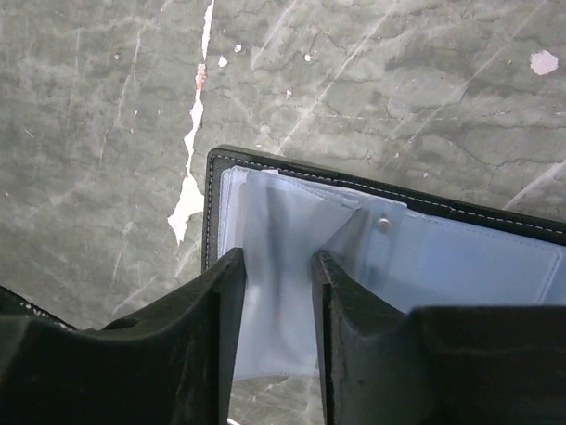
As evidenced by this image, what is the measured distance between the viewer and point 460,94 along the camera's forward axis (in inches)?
4.70

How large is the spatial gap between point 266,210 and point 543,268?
10.4 centimetres

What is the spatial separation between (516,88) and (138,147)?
158mm

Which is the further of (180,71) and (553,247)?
(180,71)

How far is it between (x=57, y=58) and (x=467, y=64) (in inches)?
7.13

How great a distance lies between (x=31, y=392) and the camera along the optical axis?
0.118 feet

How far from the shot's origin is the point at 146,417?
6.1cm

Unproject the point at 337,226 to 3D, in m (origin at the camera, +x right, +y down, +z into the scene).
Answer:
(0.022, 0.006, 0.146)

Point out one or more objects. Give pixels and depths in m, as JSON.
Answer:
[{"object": "loose sleeve", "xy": [278, 298], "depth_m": 0.169}, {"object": "black folding wallet", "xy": [212, 200], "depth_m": 0.171}]

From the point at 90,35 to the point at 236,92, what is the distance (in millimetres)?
77

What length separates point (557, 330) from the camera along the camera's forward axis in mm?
32

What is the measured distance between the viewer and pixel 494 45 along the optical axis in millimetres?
112

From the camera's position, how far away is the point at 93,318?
0.786ft

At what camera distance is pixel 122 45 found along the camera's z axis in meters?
0.16

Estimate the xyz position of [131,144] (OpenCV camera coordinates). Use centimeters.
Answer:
(-7.4, -3.3, 17.8)

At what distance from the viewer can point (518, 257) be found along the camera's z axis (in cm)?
12.5

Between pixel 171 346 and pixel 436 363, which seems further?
pixel 171 346
